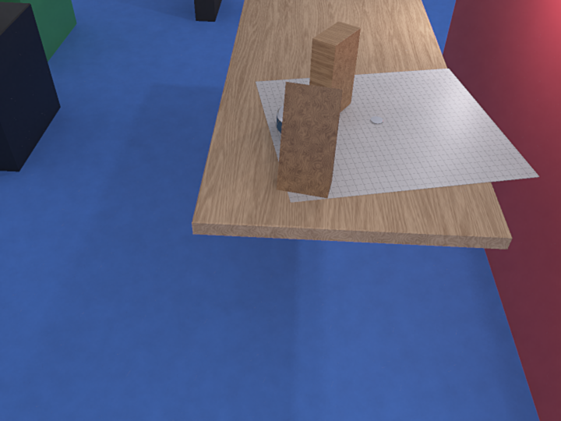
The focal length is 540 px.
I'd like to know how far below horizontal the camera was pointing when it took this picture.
About 43°.

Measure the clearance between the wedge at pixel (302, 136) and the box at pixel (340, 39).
About 17.3 centimeters.

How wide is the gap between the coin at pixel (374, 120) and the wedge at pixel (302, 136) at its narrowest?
About 20.5 centimeters.

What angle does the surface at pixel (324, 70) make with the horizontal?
About 90°.

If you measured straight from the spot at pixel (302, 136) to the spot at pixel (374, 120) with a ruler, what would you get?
About 26.8 centimeters.

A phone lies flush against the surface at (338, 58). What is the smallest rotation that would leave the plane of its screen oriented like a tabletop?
About 90°.

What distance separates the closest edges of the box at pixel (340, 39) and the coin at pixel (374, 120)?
About 6.0 centimeters.

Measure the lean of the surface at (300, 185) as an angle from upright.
About 15°.

